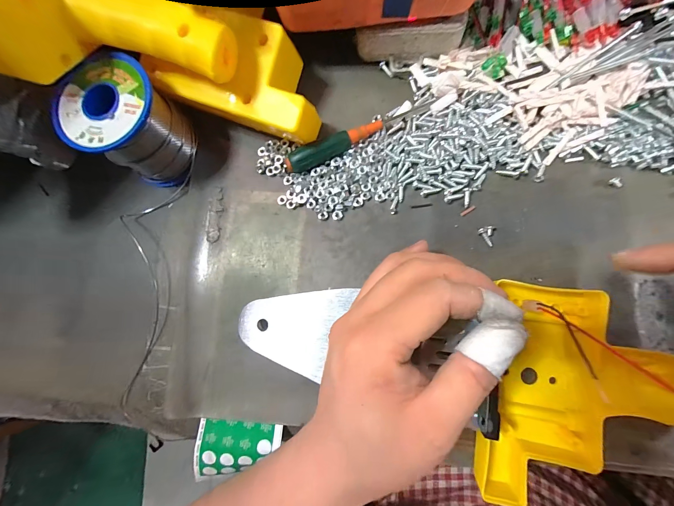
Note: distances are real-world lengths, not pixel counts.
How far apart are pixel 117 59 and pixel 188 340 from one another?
0.634 feet

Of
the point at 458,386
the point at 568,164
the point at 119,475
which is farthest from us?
the point at 119,475

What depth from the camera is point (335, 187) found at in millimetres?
216

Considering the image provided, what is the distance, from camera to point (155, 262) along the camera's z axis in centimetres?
22.4

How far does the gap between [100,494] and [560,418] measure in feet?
4.76

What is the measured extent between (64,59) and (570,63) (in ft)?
1.10

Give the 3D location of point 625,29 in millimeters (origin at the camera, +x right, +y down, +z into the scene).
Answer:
(199, -155, 201)

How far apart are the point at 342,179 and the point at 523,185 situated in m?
0.13

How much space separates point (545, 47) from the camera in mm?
209

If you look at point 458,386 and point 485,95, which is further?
point 485,95

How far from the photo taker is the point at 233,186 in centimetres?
23.2

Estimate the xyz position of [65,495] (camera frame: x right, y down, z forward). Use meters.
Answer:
(-0.946, 0.846, 1.016)

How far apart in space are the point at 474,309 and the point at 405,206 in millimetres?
106

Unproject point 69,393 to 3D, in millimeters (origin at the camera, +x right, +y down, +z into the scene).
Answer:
(-213, 112, 232)

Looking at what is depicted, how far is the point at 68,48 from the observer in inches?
6.99

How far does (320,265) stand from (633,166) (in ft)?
0.73

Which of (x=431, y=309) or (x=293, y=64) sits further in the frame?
(x=293, y=64)

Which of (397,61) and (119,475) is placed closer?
(397,61)

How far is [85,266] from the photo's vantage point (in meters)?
0.24

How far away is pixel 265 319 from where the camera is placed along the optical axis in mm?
201

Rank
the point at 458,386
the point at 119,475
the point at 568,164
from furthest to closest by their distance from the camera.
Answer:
the point at 119,475
the point at 568,164
the point at 458,386

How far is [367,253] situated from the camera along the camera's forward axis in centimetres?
21.0

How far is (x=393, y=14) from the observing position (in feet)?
0.61
